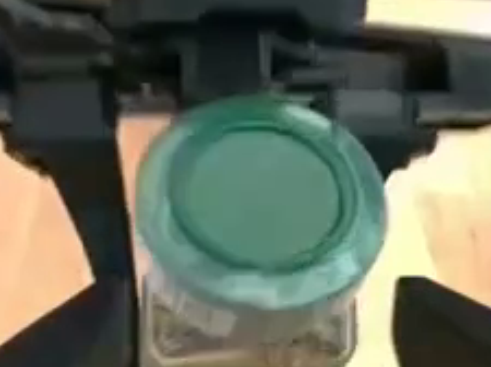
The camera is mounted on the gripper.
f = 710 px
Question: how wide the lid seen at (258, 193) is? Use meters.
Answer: approximately 0.042 meters

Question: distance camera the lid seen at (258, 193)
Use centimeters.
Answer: approximately 12.1 centimeters

